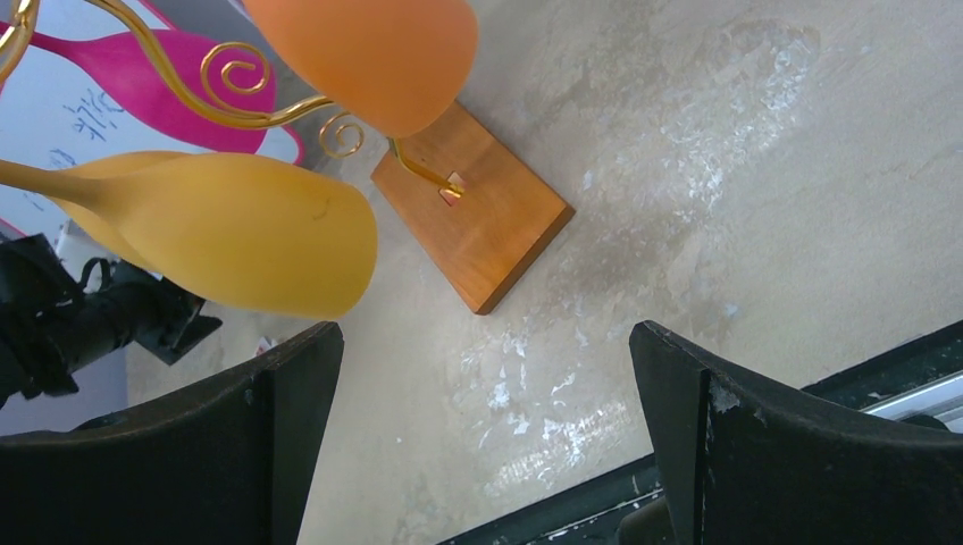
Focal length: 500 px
Which direction, right or left, would a camera pan that heads away from the yellow bowl at x=227, y=233? Return JSON.
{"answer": "right"}
Is the right half of the image free of the part of the yellow bowl at x=227, y=233? Return JSON.
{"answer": "yes"}
